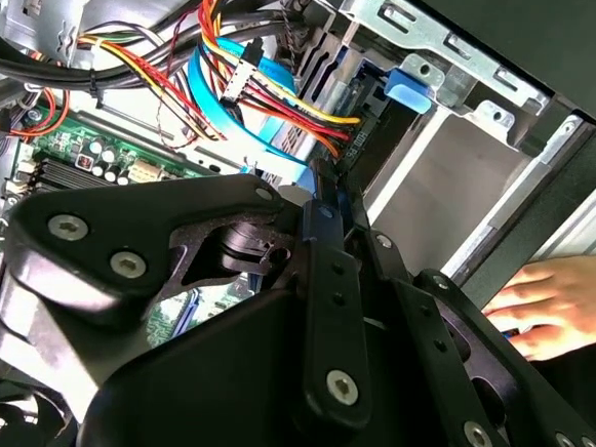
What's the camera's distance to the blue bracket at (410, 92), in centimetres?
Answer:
14.1 cm
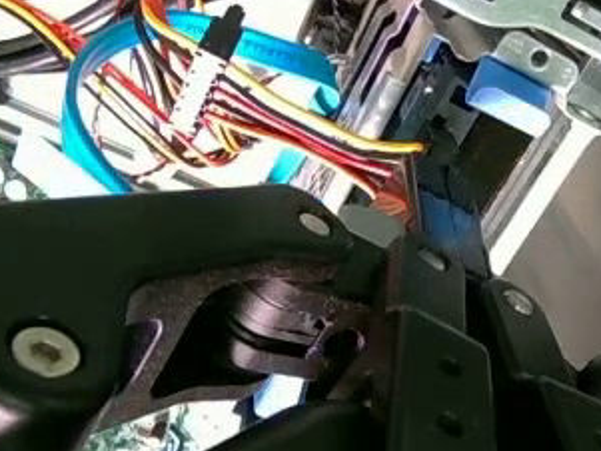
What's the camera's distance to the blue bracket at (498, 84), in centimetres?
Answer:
15.1 cm
